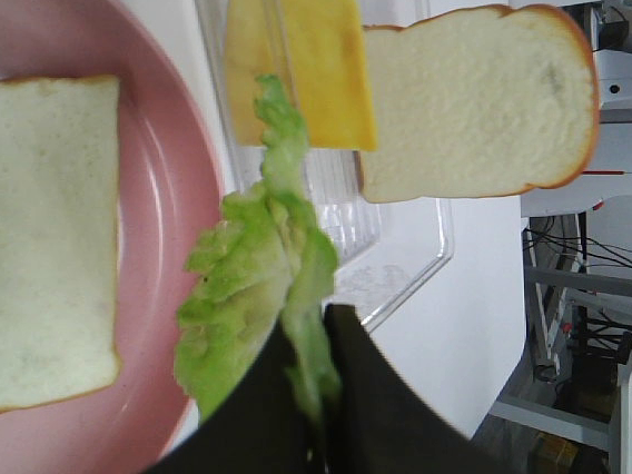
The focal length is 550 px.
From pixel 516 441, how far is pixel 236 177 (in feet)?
11.32

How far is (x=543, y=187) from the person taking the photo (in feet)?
0.96

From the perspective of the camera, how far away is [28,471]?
0.635 feet

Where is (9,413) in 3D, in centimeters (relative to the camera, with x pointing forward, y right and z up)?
(18.8, -10.2, -5.8)

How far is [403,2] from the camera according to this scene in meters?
0.32

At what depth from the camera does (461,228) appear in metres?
0.50

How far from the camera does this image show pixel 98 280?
0.19 metres

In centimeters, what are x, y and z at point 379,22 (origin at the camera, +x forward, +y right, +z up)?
(34.2, 4.1, 13.6)

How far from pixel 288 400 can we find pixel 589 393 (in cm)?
411.8

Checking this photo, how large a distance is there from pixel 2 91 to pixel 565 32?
24.5 centimetres

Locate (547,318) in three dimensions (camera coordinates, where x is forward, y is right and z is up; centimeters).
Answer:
(334.1, 138.2, -48.3)

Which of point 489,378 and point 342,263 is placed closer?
point 342,263

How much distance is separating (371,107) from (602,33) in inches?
130.40

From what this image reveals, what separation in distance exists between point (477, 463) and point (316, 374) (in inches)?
1.22

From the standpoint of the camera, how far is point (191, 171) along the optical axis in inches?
8.53

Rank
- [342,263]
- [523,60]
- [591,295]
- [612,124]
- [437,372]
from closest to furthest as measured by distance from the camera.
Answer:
[523,60] → [342,263] → [437,372] → [612,124] → [591,295]

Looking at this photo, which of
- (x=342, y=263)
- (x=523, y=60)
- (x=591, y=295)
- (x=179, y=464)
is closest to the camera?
(x=179, y=464)

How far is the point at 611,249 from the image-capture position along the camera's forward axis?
11.224 feet

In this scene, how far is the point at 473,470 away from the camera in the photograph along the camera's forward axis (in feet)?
0.21

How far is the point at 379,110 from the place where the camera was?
318 millimetres

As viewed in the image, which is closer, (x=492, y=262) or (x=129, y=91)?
(x=129, y=91)

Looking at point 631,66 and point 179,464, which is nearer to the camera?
point 179,464
